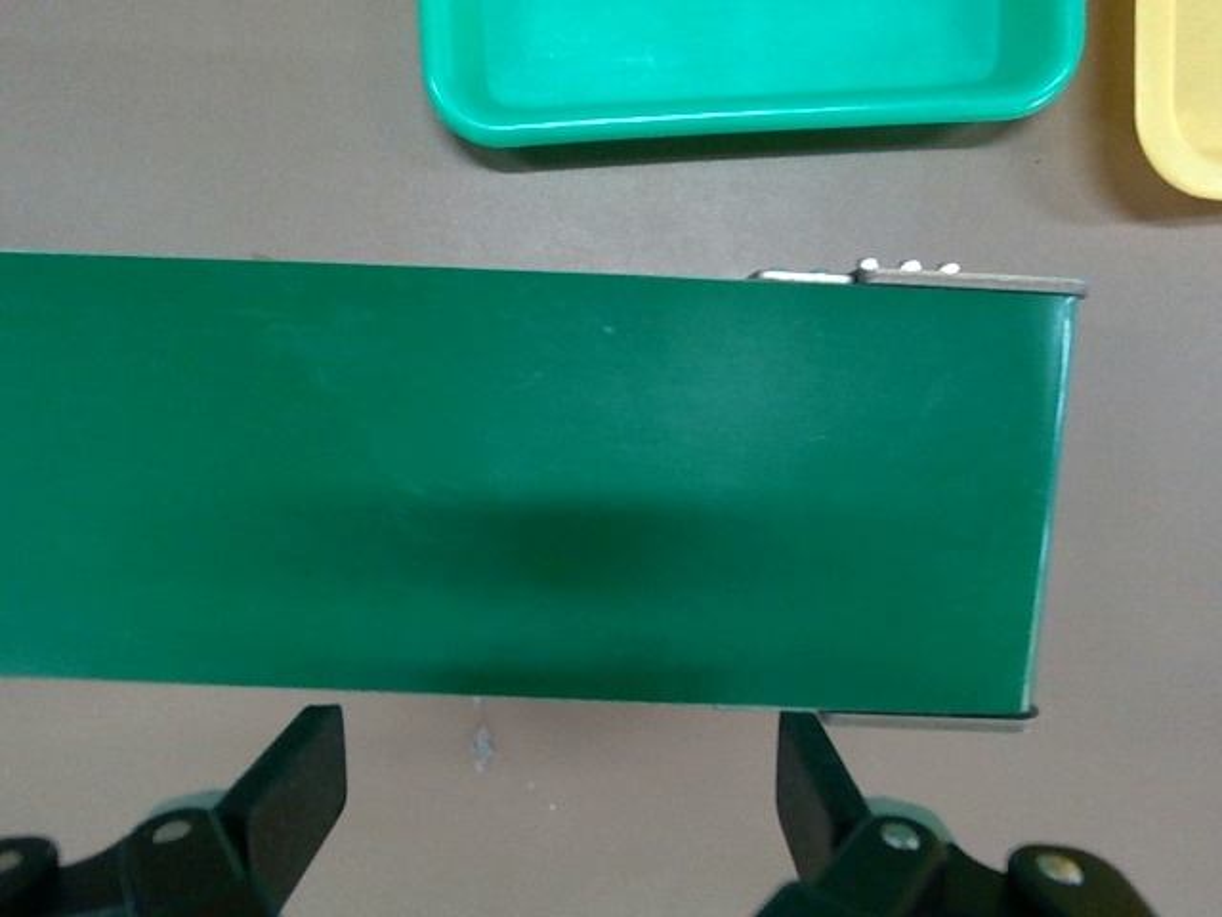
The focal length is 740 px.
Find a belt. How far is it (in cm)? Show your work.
Pixel: (535, 497)
Endpoints: (522, 695), (538, 273)
Apparent size = √((538 - 522)² + (695 - 273)²) = 422 px
Physical size ≈ 14.7 cm
Depth = focal length · physical size / apparent size = 740 · 14.7 / 422 = 25.8 cm
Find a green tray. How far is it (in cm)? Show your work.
Pixel: (743, 119)
Endpoints: (422, 74), (1074, 74)
Apparent size = 1074 - 422 = 652 px
Physical size ≈ 24.9 cm
Depth = focal length · physical size / apparent size = 740 · 24.9 / 652 = 28.3 cm
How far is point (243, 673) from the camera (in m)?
0.26
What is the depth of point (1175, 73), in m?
0.30
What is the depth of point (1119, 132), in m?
0.30
